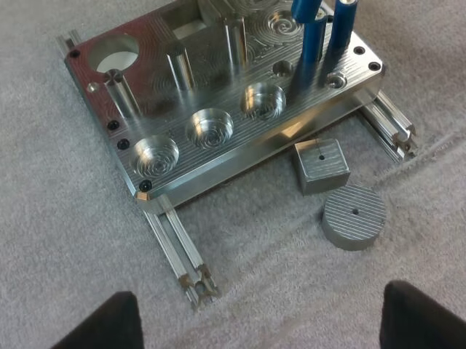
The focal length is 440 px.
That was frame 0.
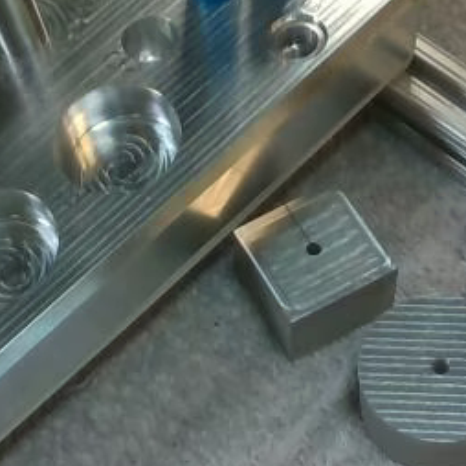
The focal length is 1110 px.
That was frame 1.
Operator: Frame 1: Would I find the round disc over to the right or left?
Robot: right
